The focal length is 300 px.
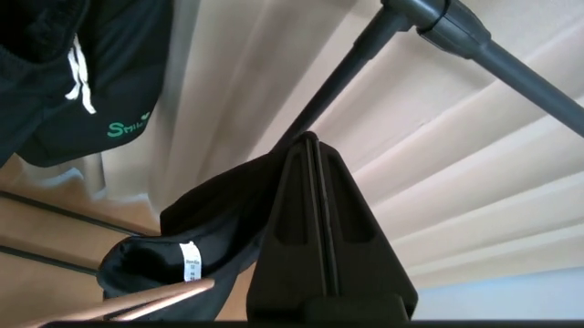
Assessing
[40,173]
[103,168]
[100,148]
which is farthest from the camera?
[40,173]

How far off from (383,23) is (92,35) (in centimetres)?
39.5

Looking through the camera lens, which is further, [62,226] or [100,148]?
[62,226]

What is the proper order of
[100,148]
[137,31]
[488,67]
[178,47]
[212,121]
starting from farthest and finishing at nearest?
1. [212,121]
2. [100,148]
3. [178,47]
4. [137,31]
5. [488,67]

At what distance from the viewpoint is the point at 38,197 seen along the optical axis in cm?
105.5

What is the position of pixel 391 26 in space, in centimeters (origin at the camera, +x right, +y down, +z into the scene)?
(8.2, -11.5, 24.5)

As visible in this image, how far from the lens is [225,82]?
65.3 centimetres

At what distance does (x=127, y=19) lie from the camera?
42.2cm

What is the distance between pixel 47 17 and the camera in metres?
0.333

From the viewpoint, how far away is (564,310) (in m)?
0.870

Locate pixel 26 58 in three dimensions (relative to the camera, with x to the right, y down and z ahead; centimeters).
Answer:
(-28.5, -11.4, 31.2)

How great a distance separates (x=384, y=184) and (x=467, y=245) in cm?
38.9

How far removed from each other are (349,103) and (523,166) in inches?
15.23

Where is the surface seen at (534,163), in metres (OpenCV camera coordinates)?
(0.495, -0.005, 0.608)

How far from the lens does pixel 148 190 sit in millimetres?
1152

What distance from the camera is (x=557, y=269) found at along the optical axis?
911mm

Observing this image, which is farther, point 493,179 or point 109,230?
point 109,230

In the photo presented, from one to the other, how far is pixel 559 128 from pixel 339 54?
420 mm

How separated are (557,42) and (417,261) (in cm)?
89.3

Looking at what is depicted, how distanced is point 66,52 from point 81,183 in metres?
0.996

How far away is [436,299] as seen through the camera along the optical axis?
1242mm

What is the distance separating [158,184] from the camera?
1.003 meters

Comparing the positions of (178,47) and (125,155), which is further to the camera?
(125,155)
